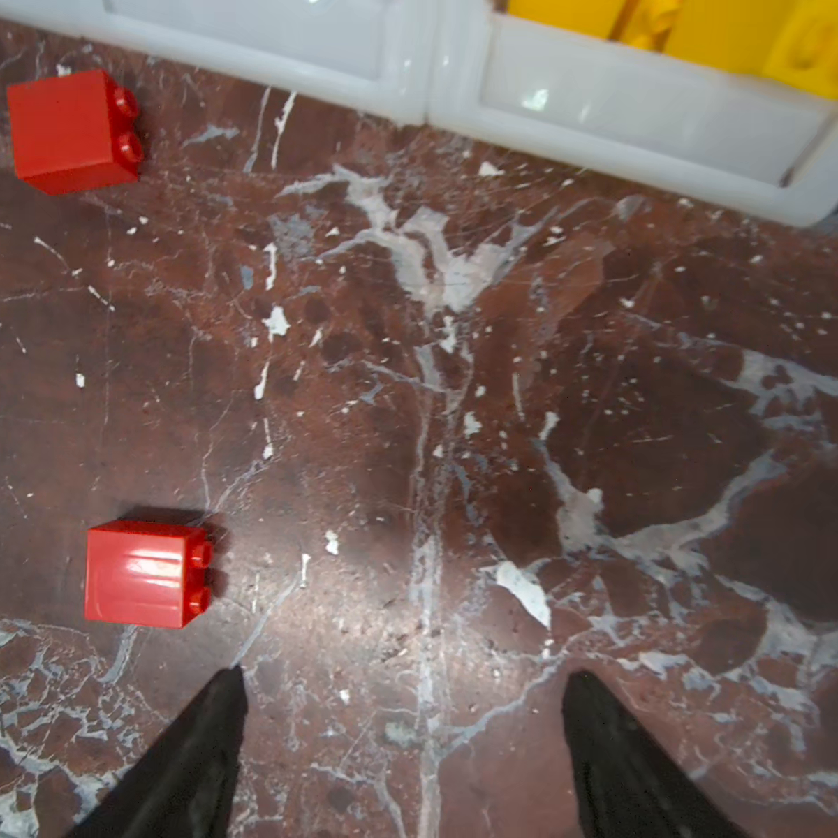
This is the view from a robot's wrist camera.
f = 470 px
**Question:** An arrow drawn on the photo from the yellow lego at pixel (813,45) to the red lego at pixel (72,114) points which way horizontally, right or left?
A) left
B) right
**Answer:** A)

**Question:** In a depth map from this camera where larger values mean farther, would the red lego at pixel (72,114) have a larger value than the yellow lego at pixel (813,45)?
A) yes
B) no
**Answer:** A)

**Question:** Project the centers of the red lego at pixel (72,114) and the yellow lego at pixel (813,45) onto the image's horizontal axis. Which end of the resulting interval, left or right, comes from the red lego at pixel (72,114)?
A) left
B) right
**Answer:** A)

